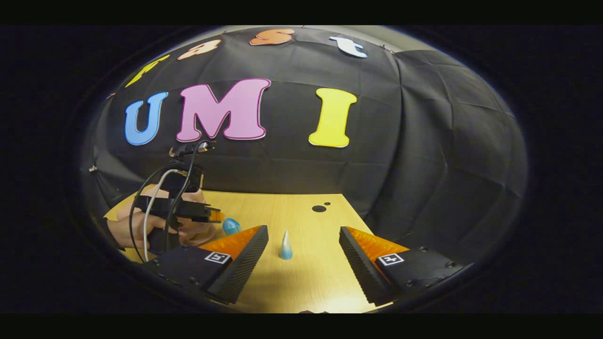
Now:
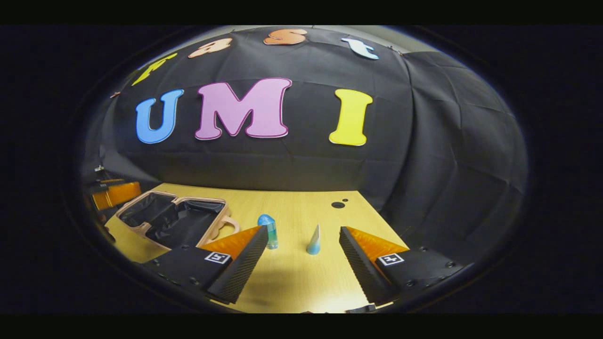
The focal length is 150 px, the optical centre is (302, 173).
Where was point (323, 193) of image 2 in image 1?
[304, 196]
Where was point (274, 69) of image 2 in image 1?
[255, 70]
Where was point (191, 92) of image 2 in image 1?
[174, 94]
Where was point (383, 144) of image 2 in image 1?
[367, 145]
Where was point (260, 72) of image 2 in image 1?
[241, 73]
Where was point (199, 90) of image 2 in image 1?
[182, 92]
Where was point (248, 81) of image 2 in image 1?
[228, 82]
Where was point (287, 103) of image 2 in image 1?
[265, 104]
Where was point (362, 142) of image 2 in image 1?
[345, 143]
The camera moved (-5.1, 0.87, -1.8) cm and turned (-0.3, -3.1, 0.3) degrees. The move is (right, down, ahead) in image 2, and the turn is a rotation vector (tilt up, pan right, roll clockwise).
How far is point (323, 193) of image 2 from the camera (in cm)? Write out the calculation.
Same point in image 1: (304, 196)
Lens distortion: small
Without the rotation = (304, 196) rotated by (0.3, 3.1, -0.3) degrees = (312, 195)
Parallax in x = 312 - 323 = -11 px
Pixels from centre = 312 - 302 = 10 px
Depth = (focal length * move right - pixels from centre * move ahead) / parallax = (150 * (-5.1) - 10 * (-1.8)) / (-11) = (-765 - (-18)) / (-11) = -747 / (-11) = 67.9 cm
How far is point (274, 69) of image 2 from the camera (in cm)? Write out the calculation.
Same point in image 1: (255, 70)
Lens distortion: too large to triangulate
Depth ≈ 43.6 cm
